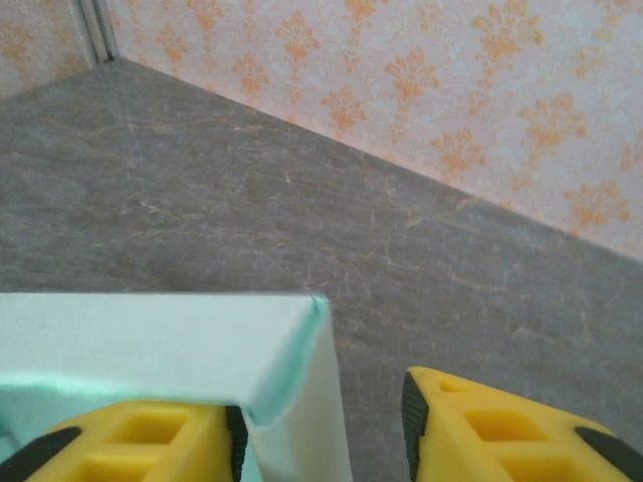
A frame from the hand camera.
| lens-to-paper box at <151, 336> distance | 9.0 cm |
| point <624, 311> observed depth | 33.7 cm |
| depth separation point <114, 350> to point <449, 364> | 19.8 cm |
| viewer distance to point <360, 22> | 40.1 cm |
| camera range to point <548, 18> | 31.9 cm |
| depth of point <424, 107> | 41.6 cm |
